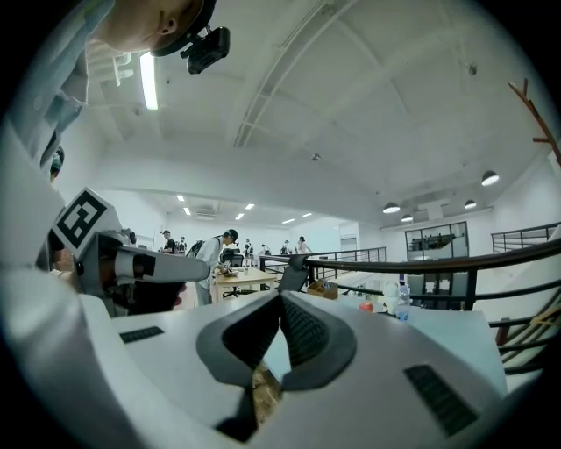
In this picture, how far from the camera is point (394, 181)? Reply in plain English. 3.66 meters, roughly.
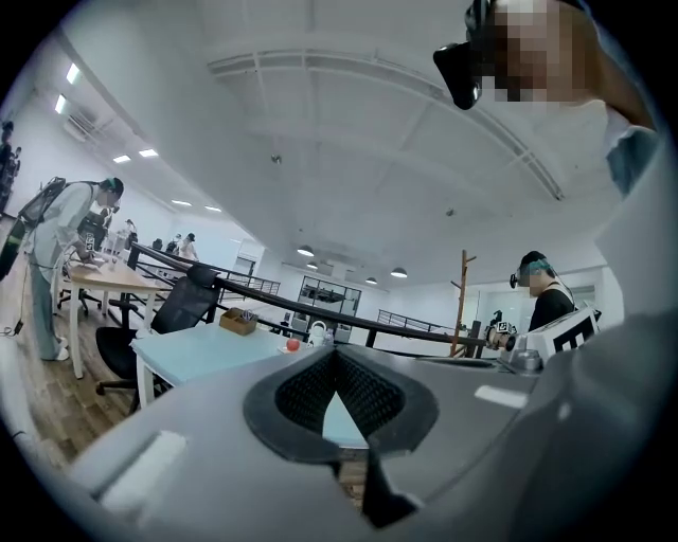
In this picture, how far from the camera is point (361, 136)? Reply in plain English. 2.13 meters, roughly.
